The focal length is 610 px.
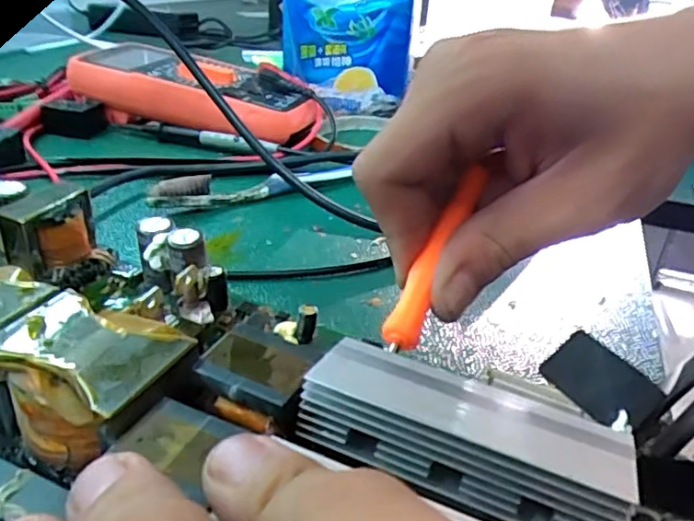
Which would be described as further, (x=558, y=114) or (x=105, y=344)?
(x=558, y=114)

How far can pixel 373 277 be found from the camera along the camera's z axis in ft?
0.875

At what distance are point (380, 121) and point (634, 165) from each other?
0.304m

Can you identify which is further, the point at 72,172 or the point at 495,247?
the point at 72,172

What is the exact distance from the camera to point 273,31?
0.817 metres

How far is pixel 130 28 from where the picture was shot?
2.654 feet

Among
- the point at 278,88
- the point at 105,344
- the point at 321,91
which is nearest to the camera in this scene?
the point at 105,344

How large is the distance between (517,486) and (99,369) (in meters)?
0.090

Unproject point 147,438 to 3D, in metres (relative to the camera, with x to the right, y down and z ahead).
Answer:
(-0.040, 0.035, 0.122)

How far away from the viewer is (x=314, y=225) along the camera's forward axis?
30.6 centimetres

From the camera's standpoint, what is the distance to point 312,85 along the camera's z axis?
18.41 inches

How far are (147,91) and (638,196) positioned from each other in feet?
1.103

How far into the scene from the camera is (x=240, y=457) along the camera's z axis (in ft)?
0.358

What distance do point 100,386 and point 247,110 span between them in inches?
11.52

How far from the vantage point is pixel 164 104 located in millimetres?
417

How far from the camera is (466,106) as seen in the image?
169mm

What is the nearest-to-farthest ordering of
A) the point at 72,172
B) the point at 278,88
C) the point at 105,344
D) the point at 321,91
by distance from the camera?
the point at 105,344, the point at 72,172, the point at 278,88, the point at 321,91

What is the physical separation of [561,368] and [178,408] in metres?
0.089

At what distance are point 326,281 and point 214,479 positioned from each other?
0.157 meters

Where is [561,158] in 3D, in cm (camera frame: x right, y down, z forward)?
(6.2, -3.0, 17.7)

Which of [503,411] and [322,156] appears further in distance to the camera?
[322,156]

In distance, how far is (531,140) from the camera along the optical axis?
175 millimetres

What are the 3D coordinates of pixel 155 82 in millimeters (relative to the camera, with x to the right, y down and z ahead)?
(-128, -119, 408)
